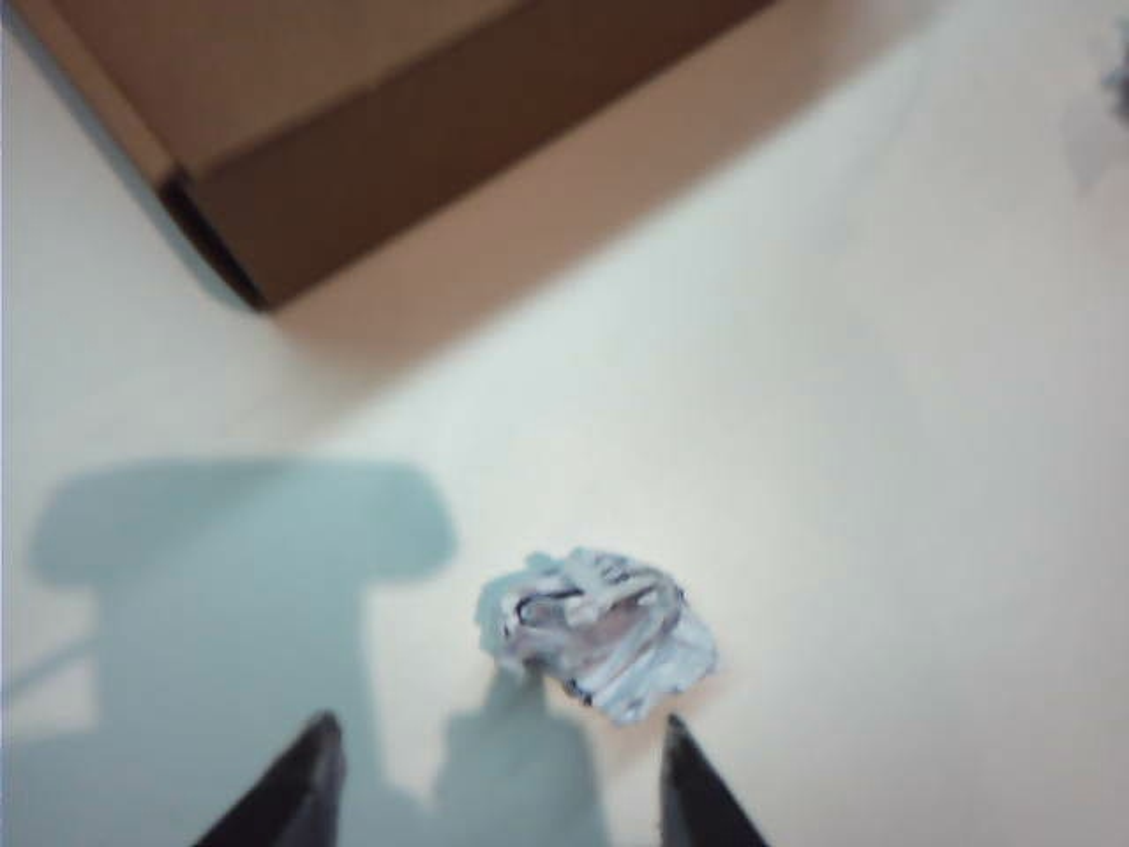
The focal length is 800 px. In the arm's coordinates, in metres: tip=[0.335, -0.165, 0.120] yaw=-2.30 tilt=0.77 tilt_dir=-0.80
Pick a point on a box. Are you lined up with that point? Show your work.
Box: pixel (295, 131)
Spot straight below the gripper: (506, 695)
Offset right in the image ≈ -0.039 m
Offset up in the image ≈ 0.093 m
Image right, in the arm's axes = (cos(yaw), sin(yaw)) = (cos(-2.30), sin(-2.30)) = (-0.666, -0.746)
Image up, in the arm's axes = (-sin(yaw), cos(yaw)) = (0.746, -0.666)
Move = offset right * image right + offset up * image up = -0.039 * (-0.666, -0.746) + 0.093 * (0.746, -0.666) = (0.095, -0.033) m
Target = tip + move = (0.335, -0.165) + (0.095, -0.033) = (0.430, -0.198) m
Length of the move = sqrt(0.095^2 + (-0.033)^2) = 0.101 m
Lined up (within 0.02 m)? 0.101 >= 0.02, so no
